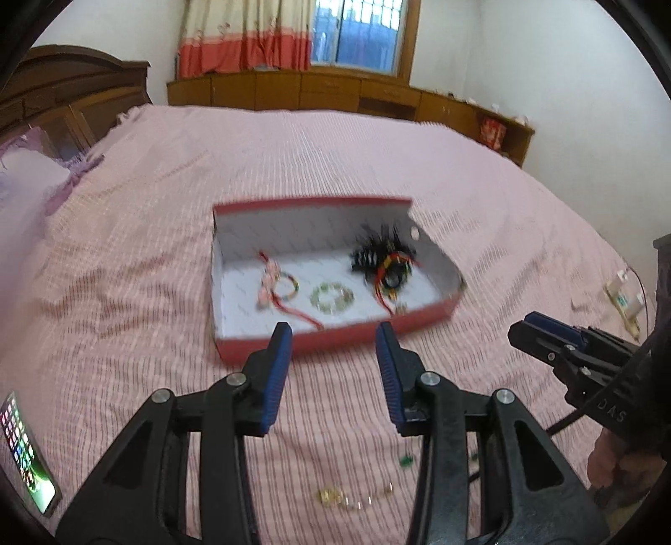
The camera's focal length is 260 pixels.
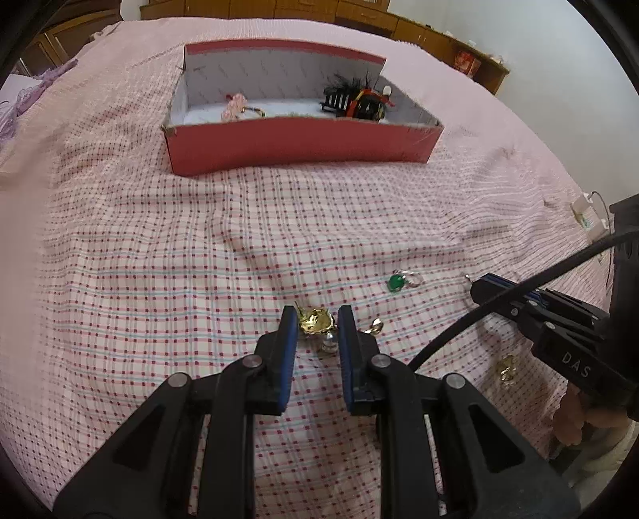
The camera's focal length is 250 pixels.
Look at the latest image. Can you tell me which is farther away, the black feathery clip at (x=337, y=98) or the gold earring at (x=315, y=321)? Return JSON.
{"answer": "black feathery clip"}
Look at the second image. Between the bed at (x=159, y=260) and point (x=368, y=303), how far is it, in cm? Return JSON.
{"answer_cm": 12.3}
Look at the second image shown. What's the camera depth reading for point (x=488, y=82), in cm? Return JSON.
{"answer_cm": 138.9}
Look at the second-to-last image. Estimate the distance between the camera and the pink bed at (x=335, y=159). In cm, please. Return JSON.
{"answer_cm": 61.8}
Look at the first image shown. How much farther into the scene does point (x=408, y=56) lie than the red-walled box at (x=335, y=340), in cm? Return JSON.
{"answer_cm": 168.7}
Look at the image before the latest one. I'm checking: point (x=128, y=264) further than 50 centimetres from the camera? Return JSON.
{"answer": false}
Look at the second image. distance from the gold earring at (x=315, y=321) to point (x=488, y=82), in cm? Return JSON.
{"answer_cm": 259.0}
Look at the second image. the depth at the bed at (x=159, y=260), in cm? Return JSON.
{"answer_cm": 12.2}
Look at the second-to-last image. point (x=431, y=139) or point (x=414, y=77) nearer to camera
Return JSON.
{"answer": "point (x=431, y=139)"}
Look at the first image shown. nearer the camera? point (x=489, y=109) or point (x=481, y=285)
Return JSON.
{"answer": "point (x=481, y=285)"}
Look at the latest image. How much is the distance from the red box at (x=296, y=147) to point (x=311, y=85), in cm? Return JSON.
{"answer_cm": 17.2}
